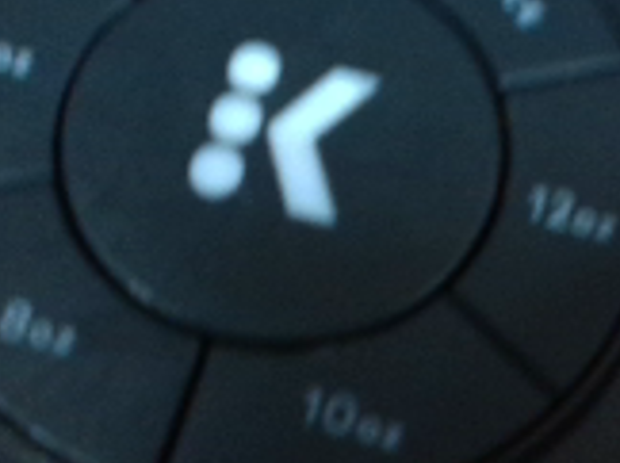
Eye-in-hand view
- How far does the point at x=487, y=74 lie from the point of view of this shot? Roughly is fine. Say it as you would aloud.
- Eleven centimetres
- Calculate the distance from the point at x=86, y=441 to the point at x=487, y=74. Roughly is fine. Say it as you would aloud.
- Five centimetres
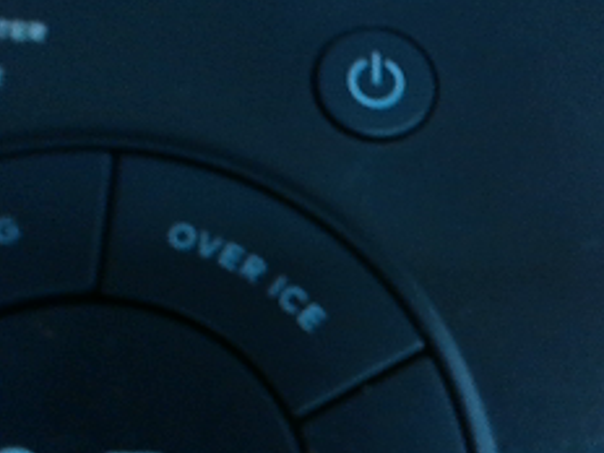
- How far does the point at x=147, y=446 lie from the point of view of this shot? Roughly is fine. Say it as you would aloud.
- Seven centimetres
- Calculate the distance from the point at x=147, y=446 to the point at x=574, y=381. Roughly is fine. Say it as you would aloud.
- Four centimetres
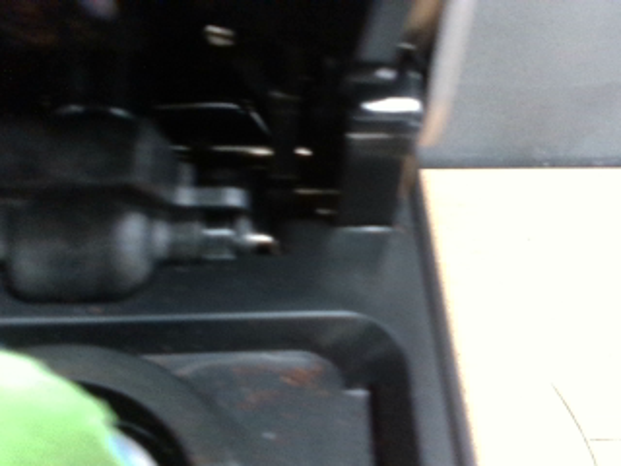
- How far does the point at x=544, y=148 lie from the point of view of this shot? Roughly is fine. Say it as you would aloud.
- Fifty-two centimetres
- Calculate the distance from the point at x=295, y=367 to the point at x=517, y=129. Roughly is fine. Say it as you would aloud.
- Forty-five centimetres
